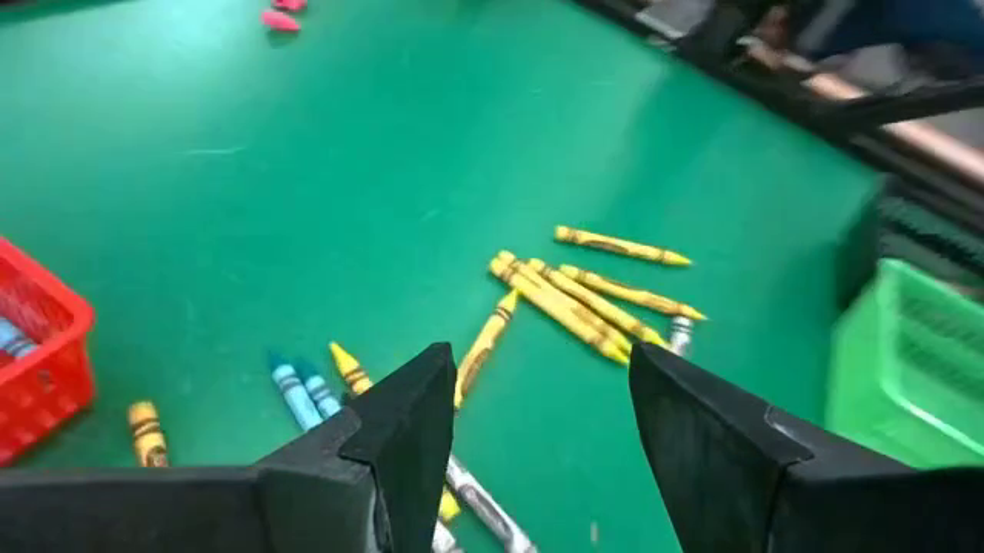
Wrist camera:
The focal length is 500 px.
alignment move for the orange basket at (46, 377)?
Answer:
15.7 cm left and 2.9 cm down, then it's aligned.
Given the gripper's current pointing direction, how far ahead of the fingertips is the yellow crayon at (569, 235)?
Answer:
20.7 cm in the pointing direction.
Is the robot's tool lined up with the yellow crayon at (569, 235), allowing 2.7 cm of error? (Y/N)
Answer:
N
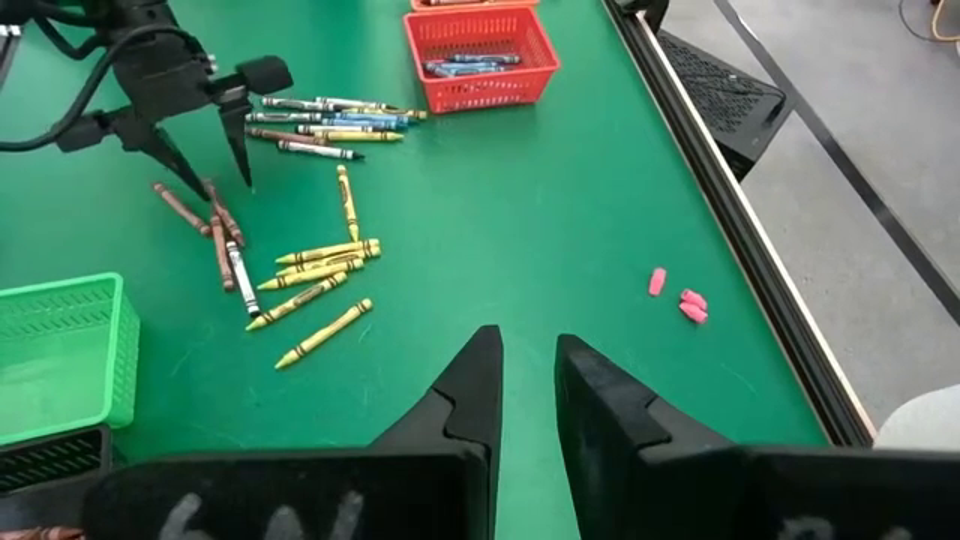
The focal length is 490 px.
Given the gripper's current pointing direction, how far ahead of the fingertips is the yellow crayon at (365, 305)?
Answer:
28.3 cm in the pointing direction.
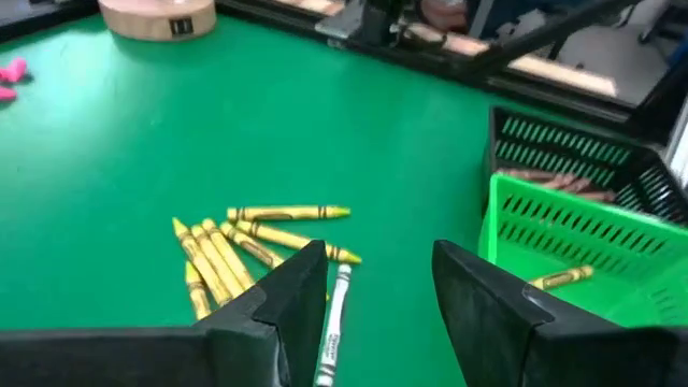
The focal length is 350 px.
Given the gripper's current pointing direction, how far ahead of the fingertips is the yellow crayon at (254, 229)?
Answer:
13.6 cm in the pointing direction.
